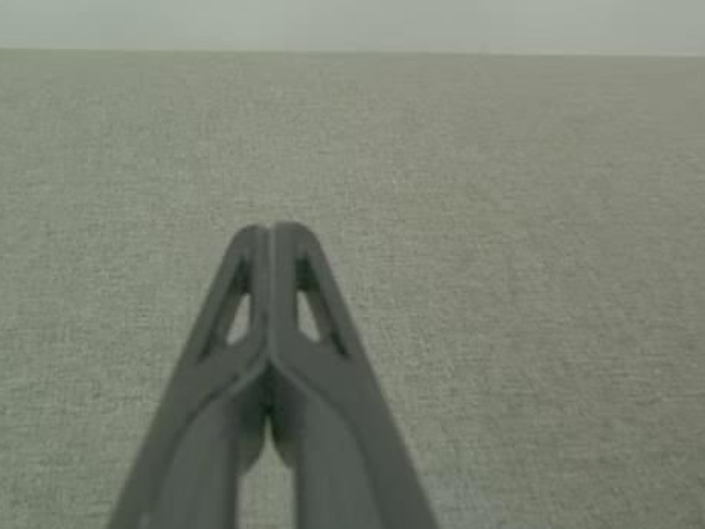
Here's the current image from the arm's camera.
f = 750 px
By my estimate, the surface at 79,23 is 0.529 m from the camera.
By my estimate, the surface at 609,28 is 0.621 m from the camera.
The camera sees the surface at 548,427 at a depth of 0.226 m.
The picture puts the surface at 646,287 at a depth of 0.275 m.
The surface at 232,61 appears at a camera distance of 0.406 m.
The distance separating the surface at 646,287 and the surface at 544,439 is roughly 0.082 m.
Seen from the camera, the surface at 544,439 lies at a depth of 0.223 m.
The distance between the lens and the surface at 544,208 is 0.305 m.
